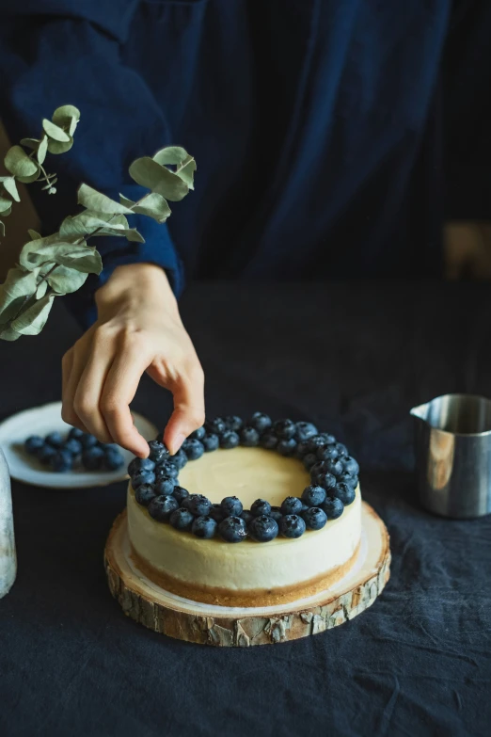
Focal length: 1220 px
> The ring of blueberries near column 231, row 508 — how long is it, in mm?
169 millimeters
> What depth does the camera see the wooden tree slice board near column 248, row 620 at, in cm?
86.1 centimeters
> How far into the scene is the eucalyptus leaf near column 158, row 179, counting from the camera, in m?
0.815 meters
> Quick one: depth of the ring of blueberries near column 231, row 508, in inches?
34.8 inches
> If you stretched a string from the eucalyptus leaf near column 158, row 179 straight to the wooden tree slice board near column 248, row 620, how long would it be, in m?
0.314 meters
